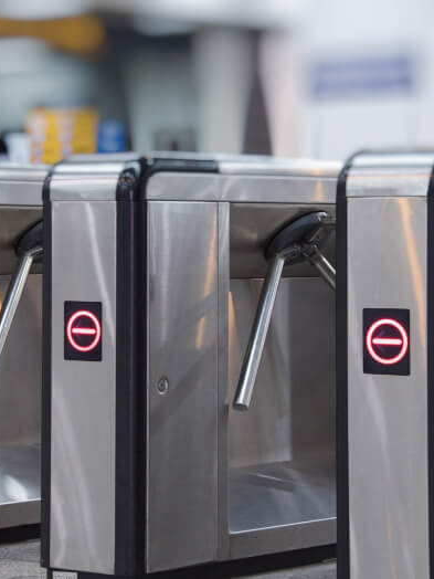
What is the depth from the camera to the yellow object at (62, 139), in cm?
657.4
